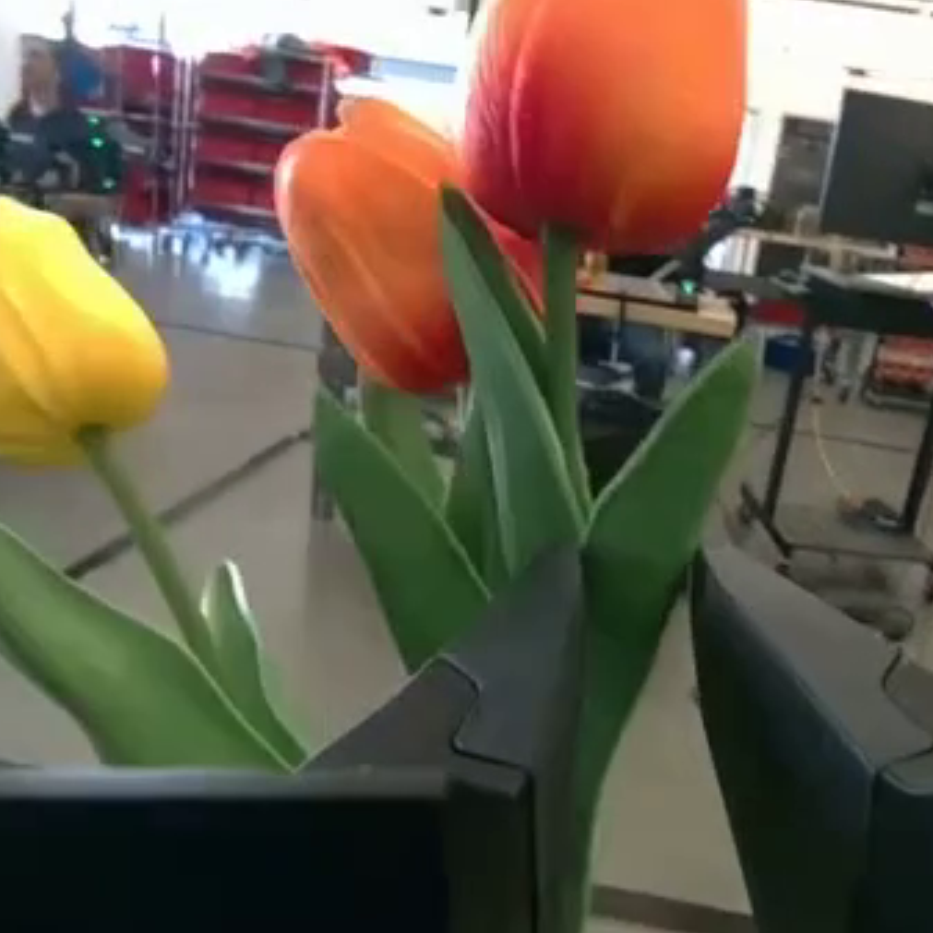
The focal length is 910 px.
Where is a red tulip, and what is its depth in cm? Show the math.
Location: (610, 81)
Edge pixels: (473, 93), (744, 99)
Size in the image = √((744 - 473)² + (99 - 93)²) = 271 px
Physical size ≈ 3.3 cm
Distance = focal length · physical size / size in the image = 910 · 3.3 / 271 = 11.1 cm
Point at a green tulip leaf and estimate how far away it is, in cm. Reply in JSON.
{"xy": [535, 499], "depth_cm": 11.1}
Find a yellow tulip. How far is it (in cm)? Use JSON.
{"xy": [42, 344], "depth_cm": 14.8}
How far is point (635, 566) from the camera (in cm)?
10.4
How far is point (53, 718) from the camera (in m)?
1.76
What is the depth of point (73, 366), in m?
0.15
